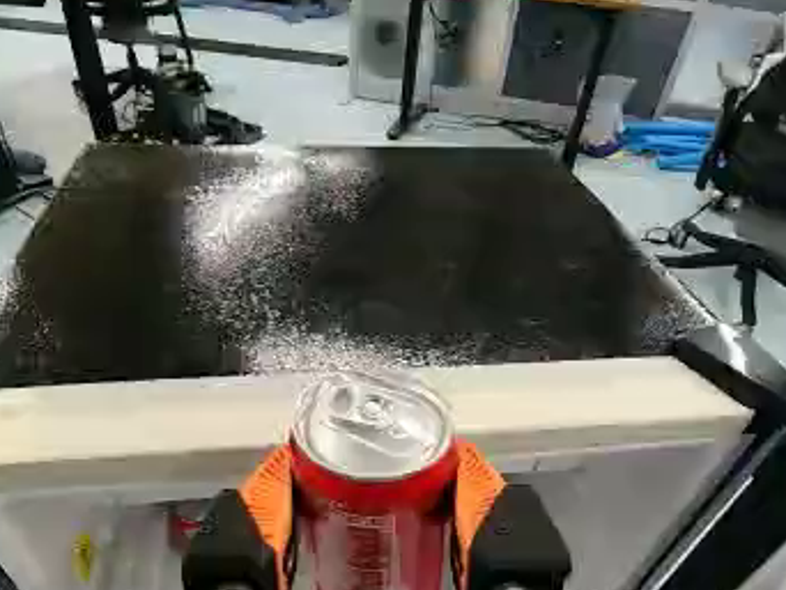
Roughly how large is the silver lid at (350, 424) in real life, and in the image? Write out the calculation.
Real size ≈ 5.0 cm
Edges: (296, 420), (451, 432)
Size in pixels = √((451 − 296)² + (432 − 420)²) = 155 px
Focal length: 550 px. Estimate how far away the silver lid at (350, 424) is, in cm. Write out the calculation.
Depth = focal length × real size / size in pixels = 550 × 5.0 / 155 = 17.7 cm
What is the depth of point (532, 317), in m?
0.353
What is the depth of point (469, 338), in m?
0.335
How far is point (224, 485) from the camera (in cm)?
26.8
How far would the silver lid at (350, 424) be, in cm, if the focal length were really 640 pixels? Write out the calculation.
Depth = focal length × real size / size in pixels = 640 × 5.0 / 155 = 20.6 cm
